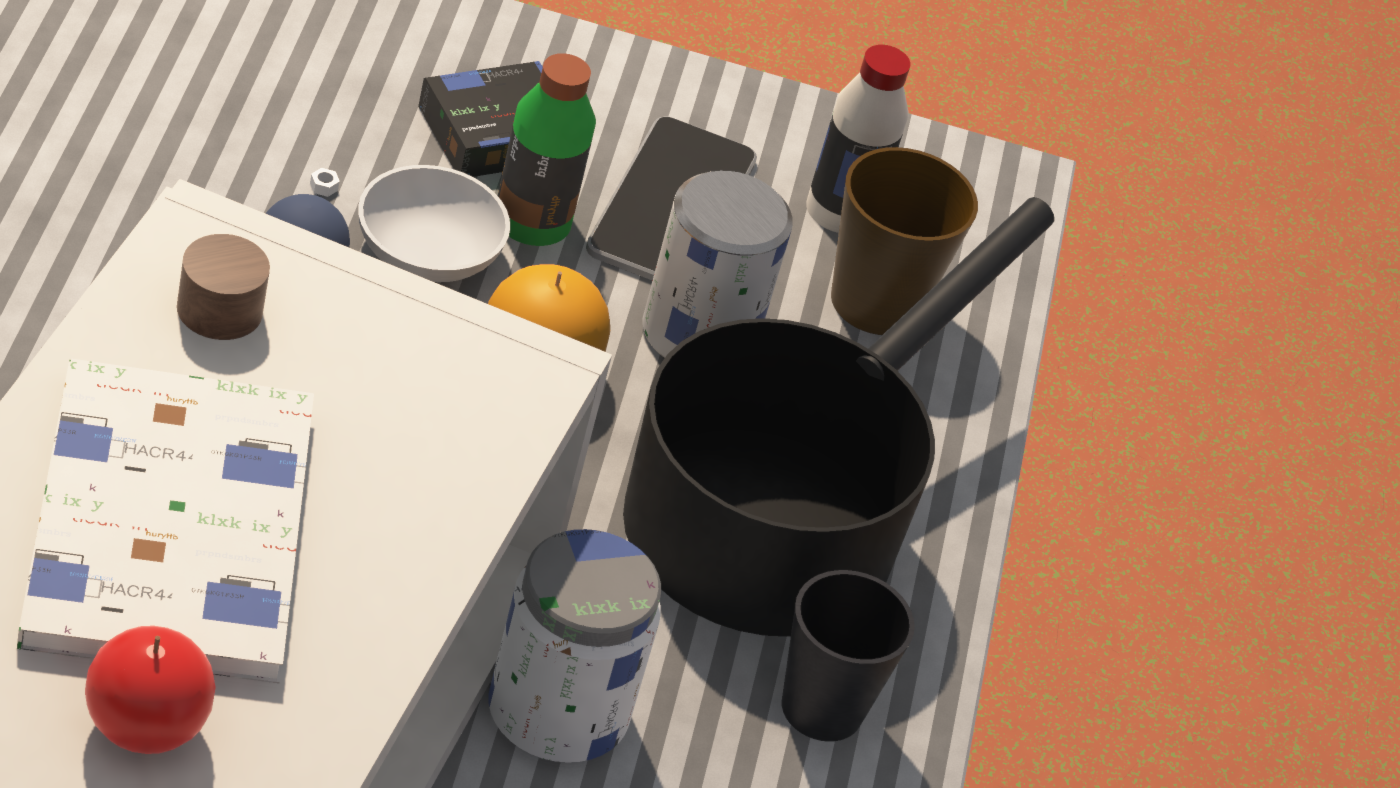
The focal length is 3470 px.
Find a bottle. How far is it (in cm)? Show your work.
Pixel: (548, 153)
Opposite edges: (510, 140), (587, 158)
Size in the image = √((587 − 510)² + (158 − 140)²) = 79 px
Actual size ≈ 4.9 cm
Distance = focal length × actual size ÷ size in the image = 3470 × 4.9 ÷ 79 = 215.2 cm
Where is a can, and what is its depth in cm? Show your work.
Pixel: (716, 256)
Opposite edges: (702, 329), (743, 174)
Size in the image = √((743 − 702)² + (329 − 174)²) = 160 px
Actual size ≈ 9.8 cm
Distance = focal length × actual size ÷ size in the image = 3470 × 9.8 ÷ 160 = 212.5 cm
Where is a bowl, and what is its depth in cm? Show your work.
Pixel: (433, 222)
Opposite edges: (363, 192), (502, 249)
Size in the image = √((502 − 363)² + (249 − 192)²) = 150 px
Actual size ≈ 9.4 cm
Distance = focal length × actual size ÷ size in the image = 3470 × 9.4 ÷ 150 = 217.5 cm
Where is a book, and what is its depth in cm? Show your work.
Pixel: (170, 516)
Opposite edges: (42, 503), (296, 537)
Size in the image = √((296 − 42)² + (537 − 503)²) = 256 px
Actual size ≈ 12.7 cm
Distance = focal length × actual size ÷ size in the image = 3470 × 12.7 ÷ 256 = 172.1 cm
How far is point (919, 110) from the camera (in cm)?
382.4
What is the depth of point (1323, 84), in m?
4.01
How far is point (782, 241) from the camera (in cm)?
210.2
